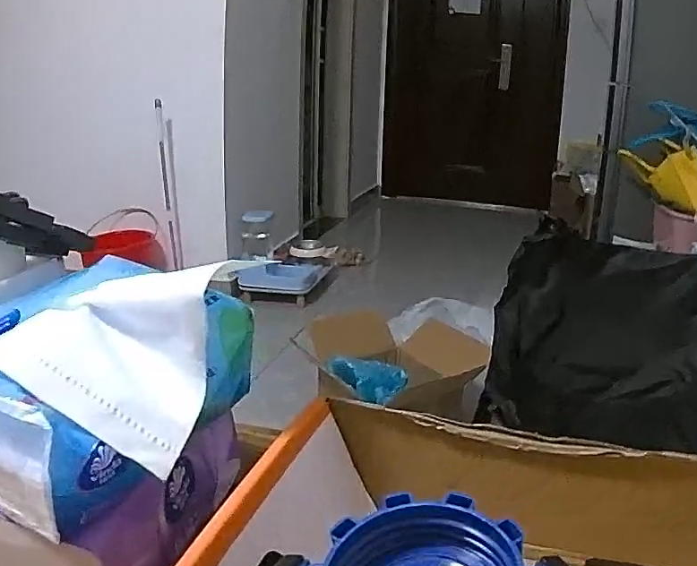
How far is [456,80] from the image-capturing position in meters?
4.415

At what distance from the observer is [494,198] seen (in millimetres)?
4573

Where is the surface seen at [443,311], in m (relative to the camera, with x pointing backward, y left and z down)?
(-2.260, -0.322, 0.094)

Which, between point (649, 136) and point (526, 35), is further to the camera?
point (526, 35)

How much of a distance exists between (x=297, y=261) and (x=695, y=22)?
1986 mm

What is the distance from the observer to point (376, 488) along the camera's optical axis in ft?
1.033

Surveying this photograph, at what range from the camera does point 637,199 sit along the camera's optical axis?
2589 millimetres

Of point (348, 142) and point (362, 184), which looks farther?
point (362, 184)

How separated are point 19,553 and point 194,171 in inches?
99.10

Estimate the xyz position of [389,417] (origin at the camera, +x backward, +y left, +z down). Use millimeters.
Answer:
(-301, -18, 61)

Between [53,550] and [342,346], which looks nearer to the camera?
[53,550]

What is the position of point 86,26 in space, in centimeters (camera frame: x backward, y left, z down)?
(-254.6, 111.2, -111.7)

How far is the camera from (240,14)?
100.17 inches

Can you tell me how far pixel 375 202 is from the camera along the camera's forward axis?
4.467 metres

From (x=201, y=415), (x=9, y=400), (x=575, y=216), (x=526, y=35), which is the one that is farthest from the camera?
(x=526, y=35)

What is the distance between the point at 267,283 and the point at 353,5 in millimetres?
2011

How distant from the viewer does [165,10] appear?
8.061 feet

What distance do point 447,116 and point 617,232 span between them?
6.797 feet

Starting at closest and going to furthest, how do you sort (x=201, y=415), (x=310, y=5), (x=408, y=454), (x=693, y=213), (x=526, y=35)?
(x=201, y=415)
(x=408, y=454)
(x=693, y=213)
(x=310, y=5)
(x=526, y=35)

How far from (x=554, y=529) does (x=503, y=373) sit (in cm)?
84.6

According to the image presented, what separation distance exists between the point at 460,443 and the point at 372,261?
3.000 meters

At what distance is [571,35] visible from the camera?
4.105 metres

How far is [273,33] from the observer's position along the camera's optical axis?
2.904 meters
